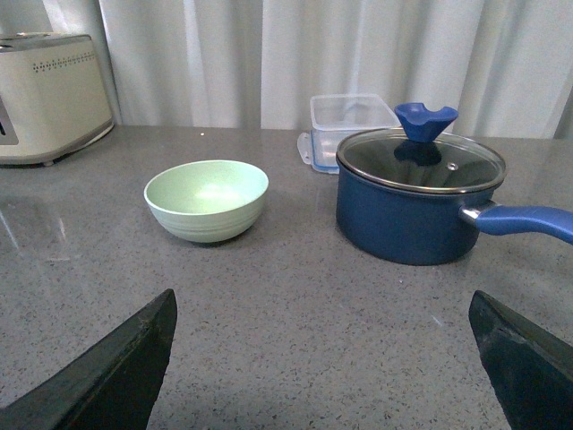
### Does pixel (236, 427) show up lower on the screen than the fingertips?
Yes.

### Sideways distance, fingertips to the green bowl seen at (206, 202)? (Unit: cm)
Left 10.8 centimetres.

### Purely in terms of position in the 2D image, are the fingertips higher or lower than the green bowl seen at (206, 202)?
Lower.

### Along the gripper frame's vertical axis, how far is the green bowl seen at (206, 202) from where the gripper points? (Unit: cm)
Down 13.2 centimetres.

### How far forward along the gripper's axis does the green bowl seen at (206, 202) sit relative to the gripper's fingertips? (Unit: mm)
Roughly 315 millimetres.

